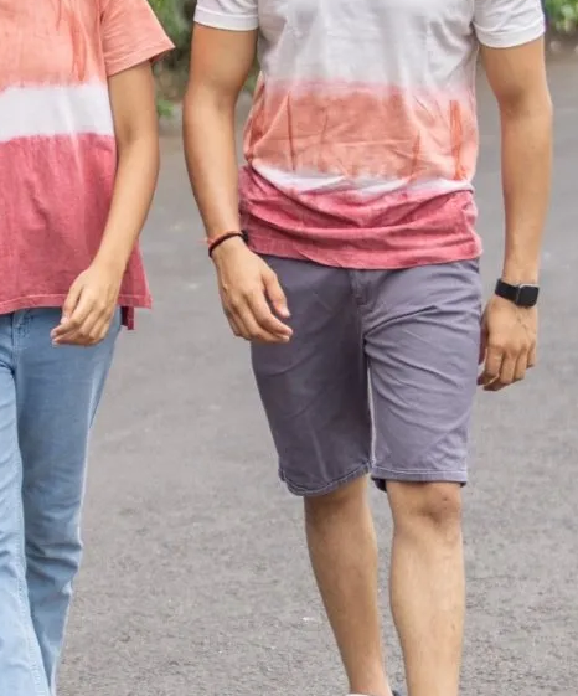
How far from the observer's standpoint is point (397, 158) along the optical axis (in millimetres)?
4054

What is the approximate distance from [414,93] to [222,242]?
42 centimetres

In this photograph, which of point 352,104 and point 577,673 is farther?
point 577,673

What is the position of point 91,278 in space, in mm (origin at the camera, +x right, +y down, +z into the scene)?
(-322, -113, 3871)

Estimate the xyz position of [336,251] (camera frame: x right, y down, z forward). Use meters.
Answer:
(0.08, -0.17, 4.08)

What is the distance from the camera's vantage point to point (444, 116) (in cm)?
410

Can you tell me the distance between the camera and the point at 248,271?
403cm

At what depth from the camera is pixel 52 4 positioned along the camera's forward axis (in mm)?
3967

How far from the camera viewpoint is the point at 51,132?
395 cm

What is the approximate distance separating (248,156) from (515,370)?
1.98 feet

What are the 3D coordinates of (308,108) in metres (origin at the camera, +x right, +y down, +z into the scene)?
(0.03, -0.41, 4.06)

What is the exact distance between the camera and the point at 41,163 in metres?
3.94

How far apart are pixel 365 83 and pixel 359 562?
914mm

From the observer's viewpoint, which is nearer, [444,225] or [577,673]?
[444,225]

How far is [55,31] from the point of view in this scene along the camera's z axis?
395 centimetres

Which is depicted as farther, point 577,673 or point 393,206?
point 577,673

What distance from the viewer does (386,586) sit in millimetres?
5490

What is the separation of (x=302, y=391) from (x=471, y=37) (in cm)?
69

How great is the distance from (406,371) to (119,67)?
0.71m

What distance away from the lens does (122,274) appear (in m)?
3.90

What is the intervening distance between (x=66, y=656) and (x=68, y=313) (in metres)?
1.39
